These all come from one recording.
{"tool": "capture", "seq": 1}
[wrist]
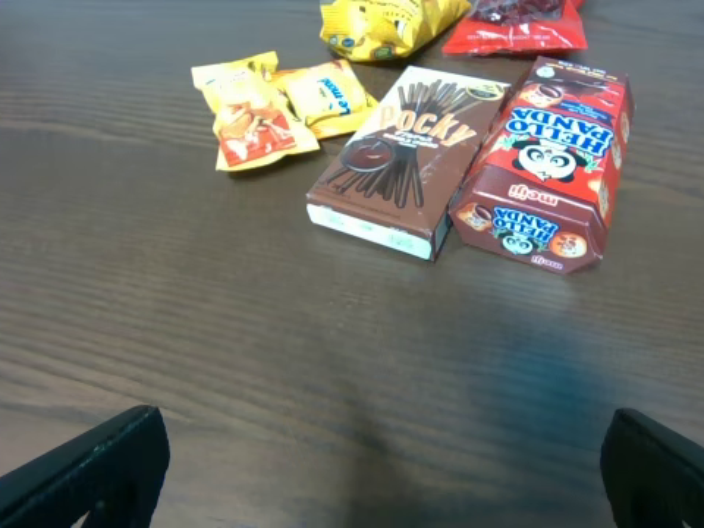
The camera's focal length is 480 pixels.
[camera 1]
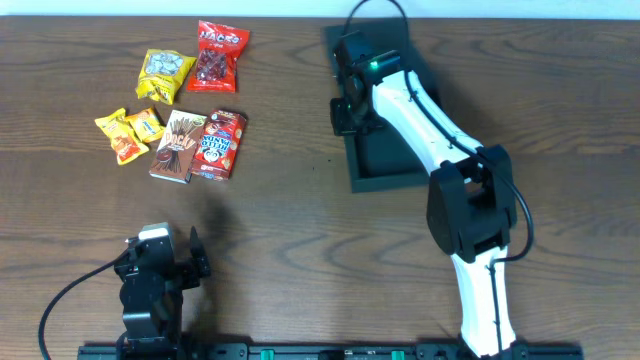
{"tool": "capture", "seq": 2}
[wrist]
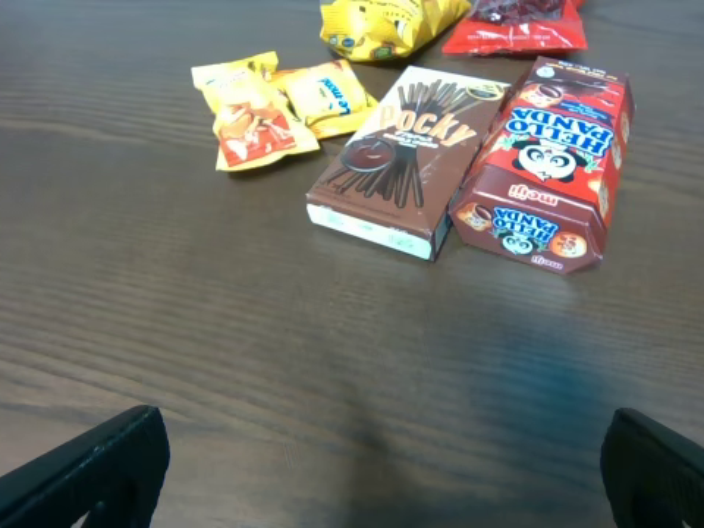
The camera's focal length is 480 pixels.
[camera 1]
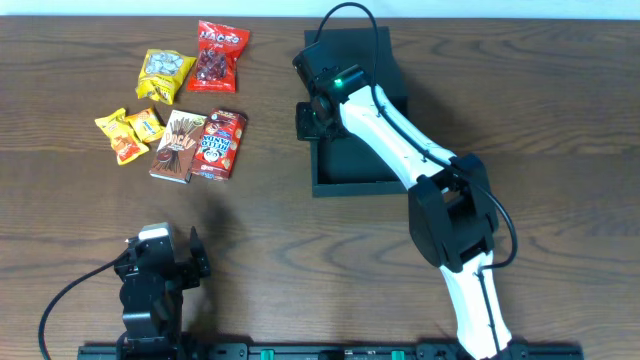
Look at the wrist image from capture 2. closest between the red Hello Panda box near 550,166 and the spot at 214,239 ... red Hello Panda box near 550,166
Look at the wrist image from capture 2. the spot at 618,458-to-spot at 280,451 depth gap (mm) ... 122
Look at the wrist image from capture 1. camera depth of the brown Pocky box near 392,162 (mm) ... 277
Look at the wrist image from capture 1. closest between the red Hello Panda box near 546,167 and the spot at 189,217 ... red Hello Panda box near 546,167
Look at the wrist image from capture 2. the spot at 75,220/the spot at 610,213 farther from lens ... spot at 75,220
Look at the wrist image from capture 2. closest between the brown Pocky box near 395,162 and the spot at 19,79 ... brown Pocky box near 395,162
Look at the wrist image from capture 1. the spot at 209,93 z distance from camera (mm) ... 341
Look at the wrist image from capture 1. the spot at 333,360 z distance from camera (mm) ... 233
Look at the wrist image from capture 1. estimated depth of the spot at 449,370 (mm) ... 224
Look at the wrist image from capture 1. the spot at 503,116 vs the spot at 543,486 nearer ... spot at 543,486
